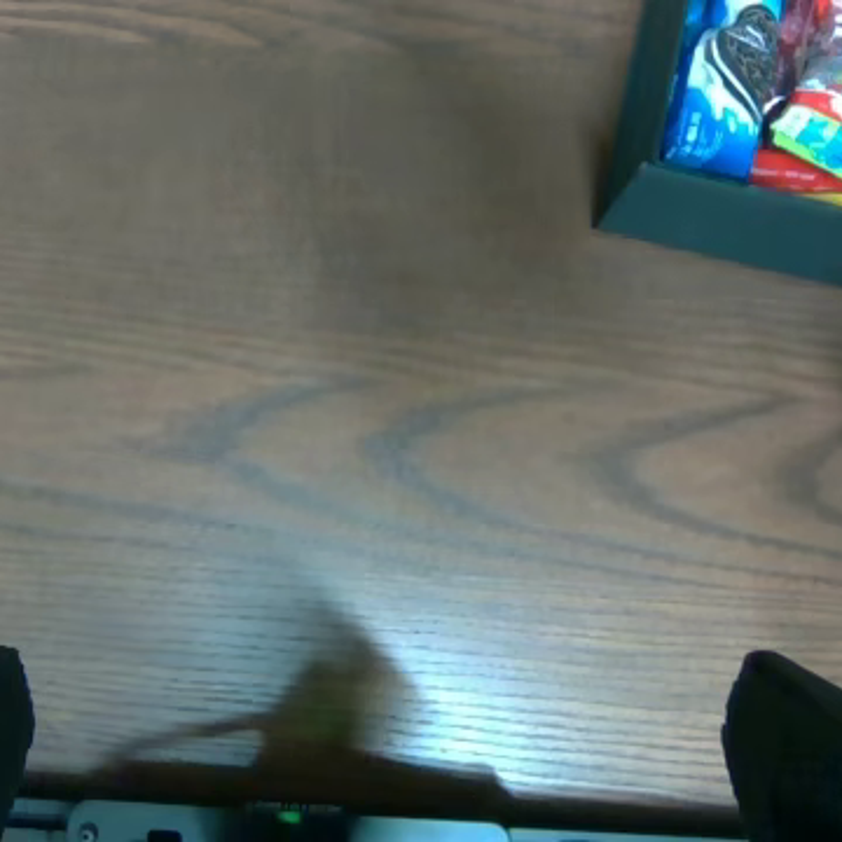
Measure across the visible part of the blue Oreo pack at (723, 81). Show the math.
Real size ~ 3.9 cm
Endpoints: (678, 71), (772, 93)
Size in the image = sqrt((772 - 678)**2 + (93 - 71)**2) = 97 px
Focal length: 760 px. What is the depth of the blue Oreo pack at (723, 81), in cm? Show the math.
Distance = focal length * real size / size in the image = 760 * 3.9 / 97 = 30.6 cm
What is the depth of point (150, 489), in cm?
38.5
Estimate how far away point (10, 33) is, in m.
0.41
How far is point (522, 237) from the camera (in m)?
0.39
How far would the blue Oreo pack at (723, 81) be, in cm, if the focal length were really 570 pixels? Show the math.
Distance = focal length * real size / size in the image = 570 * 3.9 / 97 = 22.9 cm
